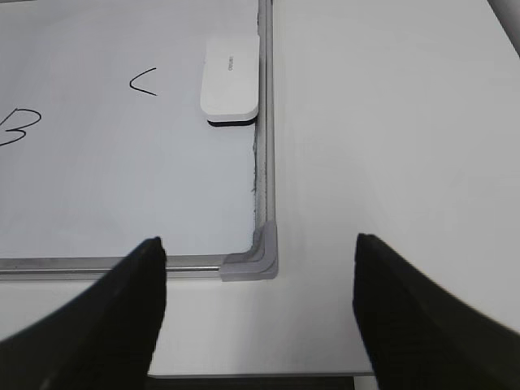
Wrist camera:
From where this photo was taken, how far away is the eraser?
a) 16.6 in
b) 32.2 in
Answer:
a
how wide the eraser is?
a) 2.4 in
b) 4.2 in
Answer:
a
